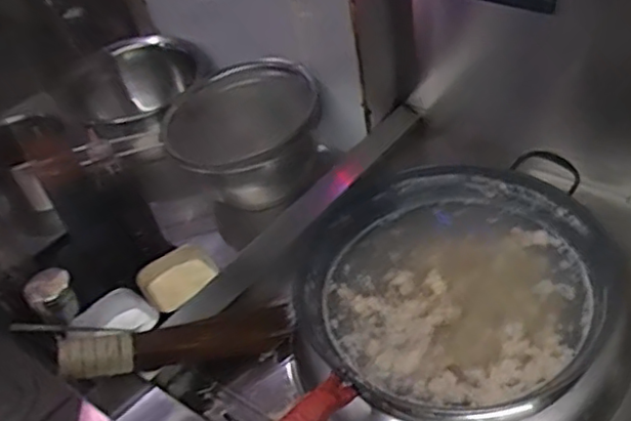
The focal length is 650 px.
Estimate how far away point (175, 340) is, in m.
0.796
